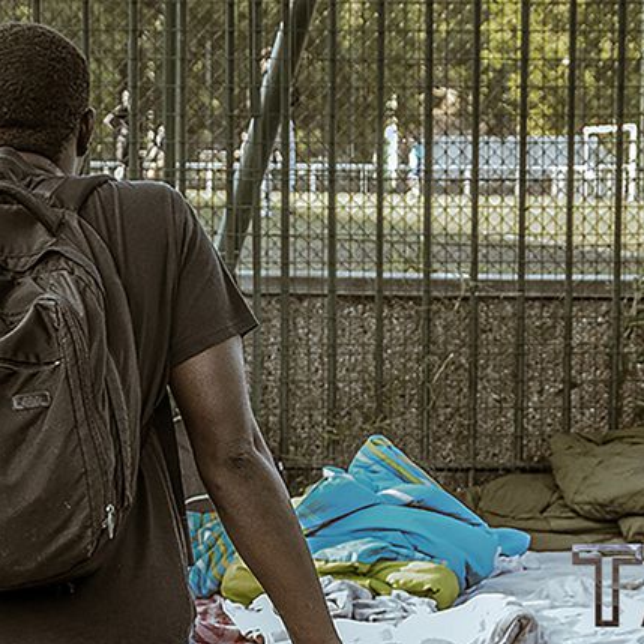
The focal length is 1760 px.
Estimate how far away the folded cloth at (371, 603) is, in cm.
484.8
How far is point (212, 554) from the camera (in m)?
5.086
